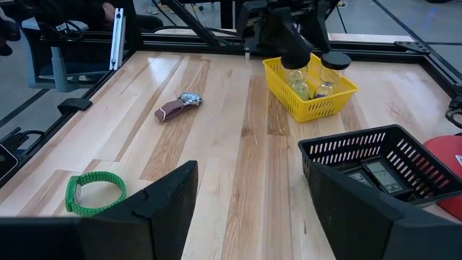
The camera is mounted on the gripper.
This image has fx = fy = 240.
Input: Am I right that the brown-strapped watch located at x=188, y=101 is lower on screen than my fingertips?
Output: no
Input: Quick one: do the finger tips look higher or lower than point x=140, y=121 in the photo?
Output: lower
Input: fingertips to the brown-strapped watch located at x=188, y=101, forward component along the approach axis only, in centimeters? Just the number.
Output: 33.2
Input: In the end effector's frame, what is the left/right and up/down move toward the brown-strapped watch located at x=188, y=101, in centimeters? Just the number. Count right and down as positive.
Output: [-9.2, 4.5]
